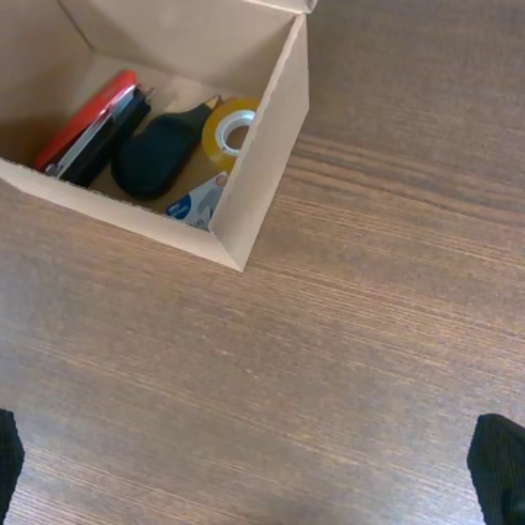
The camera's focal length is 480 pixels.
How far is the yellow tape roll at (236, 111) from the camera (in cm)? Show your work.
True size: about 5.0 cm
Edges: (213, 161), (238, 99)
Size in pixels = sqrt((238 - 213)^2 + (161 - 99)^2) = 67 px
Distance from the camera = focal length * true size / size in pixels = 480 * 5.0 / 67 = 35.8 cm
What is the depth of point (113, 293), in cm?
34.6
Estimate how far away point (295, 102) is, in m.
0.305
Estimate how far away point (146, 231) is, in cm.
32.0
